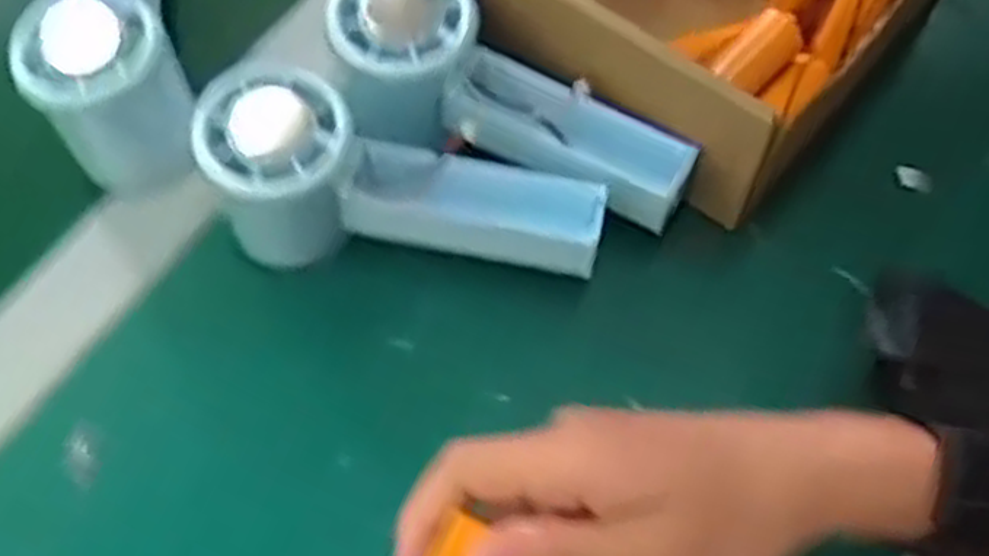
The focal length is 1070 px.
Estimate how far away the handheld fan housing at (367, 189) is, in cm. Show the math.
Edge pixels: (192, 115), (591, 273)
True span ≈ 16.3 cm
Apparent span = √((591 - 192)² + (273 - 115)²) = 429 px
Distance = focal length × true span / apparent span = 1070 × 16.3 / 429 = 40.7 cm
